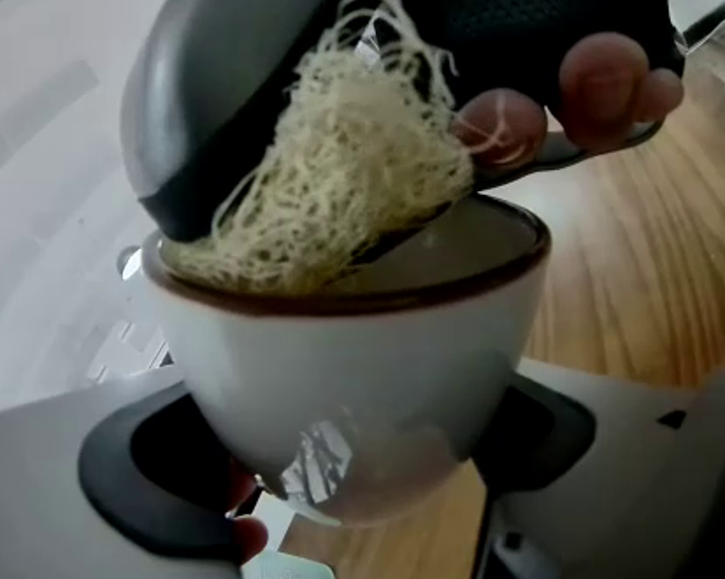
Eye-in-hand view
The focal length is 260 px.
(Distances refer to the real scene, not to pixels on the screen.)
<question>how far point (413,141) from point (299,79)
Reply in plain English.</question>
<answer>The vector from point (413,141) to point (299,79) has a length of 25 mm.</answer>
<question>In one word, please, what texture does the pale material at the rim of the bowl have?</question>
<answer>Stringy</answer>
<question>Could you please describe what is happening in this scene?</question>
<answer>A pale, tangled mass of thin strands is at the rim of a white bowl or cup with a brown edge, next to a dark tool with a person's fingers around it. Black curved gripper jaws are on either side of the bowl, and a brown wooden surface is visible behind it.</answer>
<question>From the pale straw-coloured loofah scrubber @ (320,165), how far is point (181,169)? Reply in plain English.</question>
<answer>The straight-line distance between the pale straw-coloured loofah scrubber @ (320,165) and point (181,169) is 25 mm.</answer>
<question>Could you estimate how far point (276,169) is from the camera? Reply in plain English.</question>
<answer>In camera coordinates, point (276,169) has a depth of 42 mm.</answer>
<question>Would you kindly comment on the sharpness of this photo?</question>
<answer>Rather soft and slightly blurry</answer>
